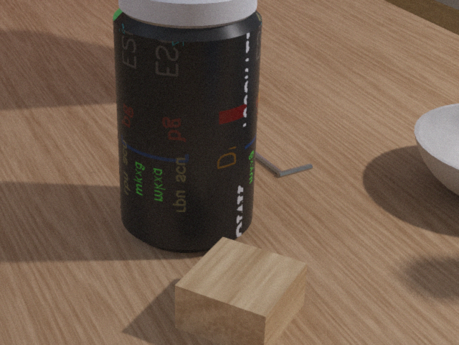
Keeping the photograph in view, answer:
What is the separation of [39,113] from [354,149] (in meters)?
0.240

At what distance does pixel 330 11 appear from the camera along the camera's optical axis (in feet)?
2.858

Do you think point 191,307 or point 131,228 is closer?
point 191,307

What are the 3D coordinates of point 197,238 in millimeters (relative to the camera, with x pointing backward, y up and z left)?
(-452, -36, 18)

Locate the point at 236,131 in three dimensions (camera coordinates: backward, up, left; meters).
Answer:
(-0.432, 0.022, -0.004)

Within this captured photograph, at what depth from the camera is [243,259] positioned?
41.4 cm

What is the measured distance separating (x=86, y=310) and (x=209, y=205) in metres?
0.086

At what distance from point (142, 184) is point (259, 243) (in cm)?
8.0

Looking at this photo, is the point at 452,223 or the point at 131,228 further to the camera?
the point at 452,223

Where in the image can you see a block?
[240,295]

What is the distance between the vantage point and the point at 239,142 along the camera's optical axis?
43.8cm

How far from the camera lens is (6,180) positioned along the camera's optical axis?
0.530 metres

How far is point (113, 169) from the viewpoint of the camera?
0.548 meters

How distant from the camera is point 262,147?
0.583 meters

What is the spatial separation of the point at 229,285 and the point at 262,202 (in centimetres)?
12.8

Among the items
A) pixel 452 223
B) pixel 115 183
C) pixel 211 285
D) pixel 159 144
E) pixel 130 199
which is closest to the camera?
pixel 211 285

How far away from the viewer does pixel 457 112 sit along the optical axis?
0.568 metres

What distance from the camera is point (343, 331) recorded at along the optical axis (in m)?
0.406
